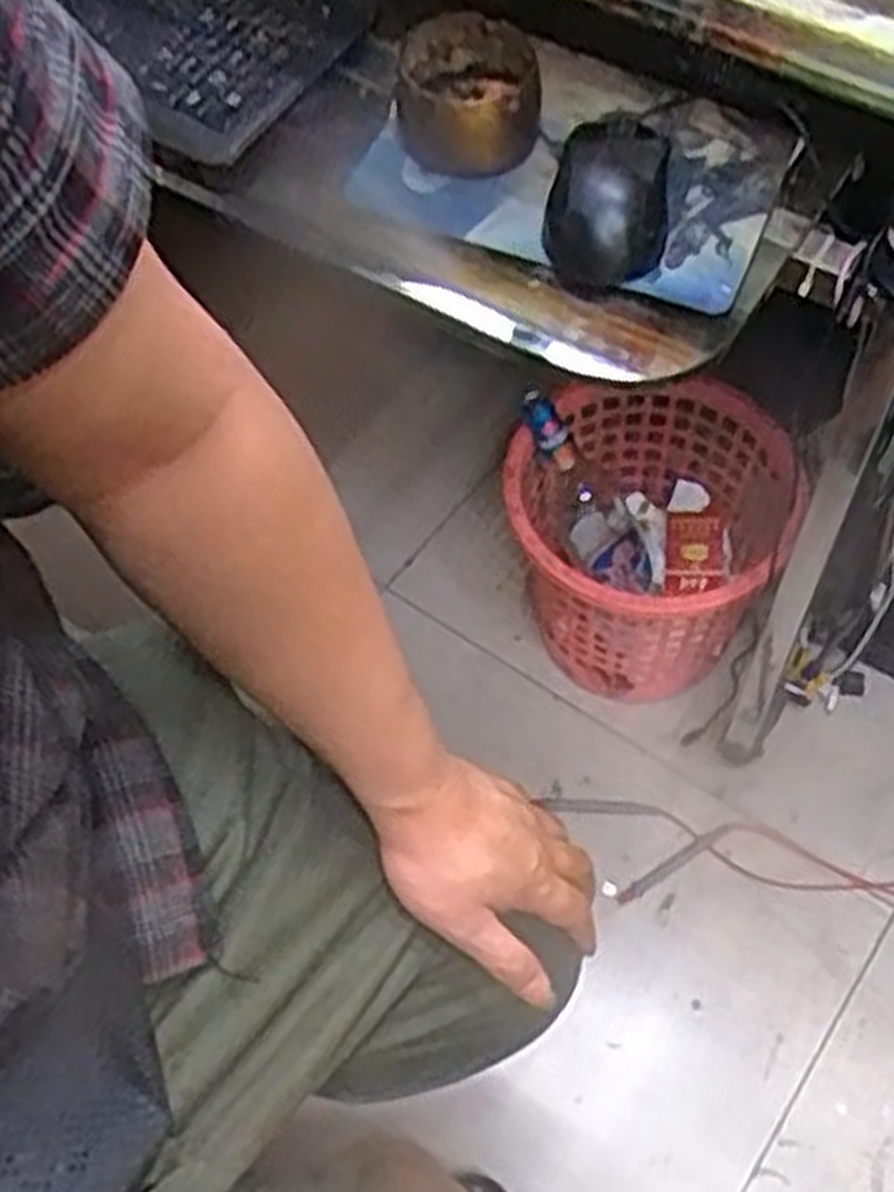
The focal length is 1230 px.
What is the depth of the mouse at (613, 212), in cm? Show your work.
Edge pixels: (604, 116), (604, 290)
Physical size ≈ 9.1 cm
Size in the image = 290 − 116 = 174 px
Depth = focal length × physical size / size in the image = 1230 × 9.1 / 174 = 64.3 cm
